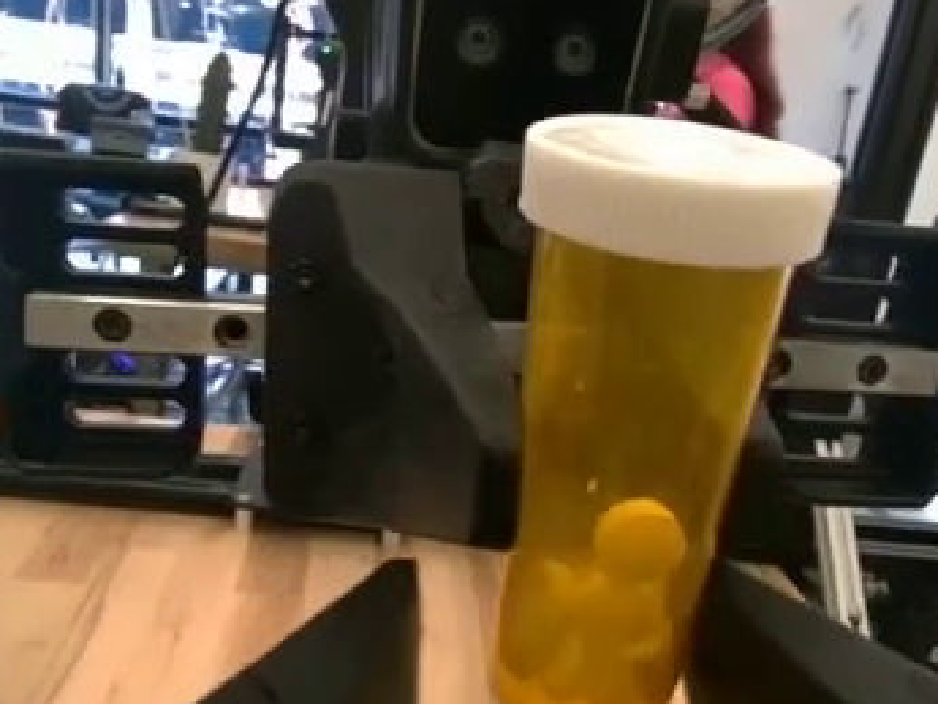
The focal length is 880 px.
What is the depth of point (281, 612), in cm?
53.8
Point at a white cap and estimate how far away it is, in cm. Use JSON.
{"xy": [678, 191], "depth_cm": 7.1}
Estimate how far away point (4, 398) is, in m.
0.152
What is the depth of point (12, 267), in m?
0.148
